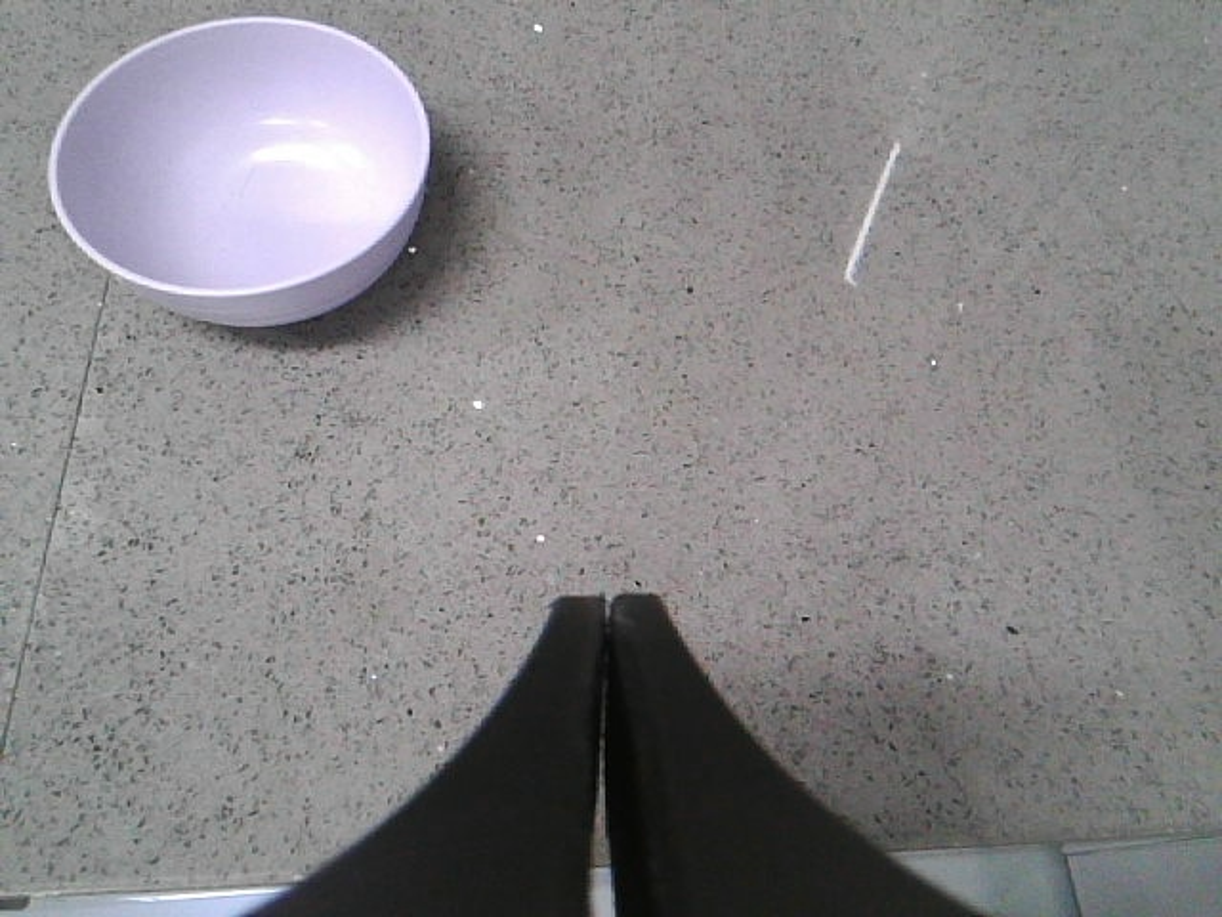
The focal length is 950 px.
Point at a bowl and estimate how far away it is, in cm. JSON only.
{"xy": [239, 167], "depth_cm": 39.5}
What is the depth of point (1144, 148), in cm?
44.9
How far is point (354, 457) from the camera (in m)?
0.355
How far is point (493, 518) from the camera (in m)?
0.347
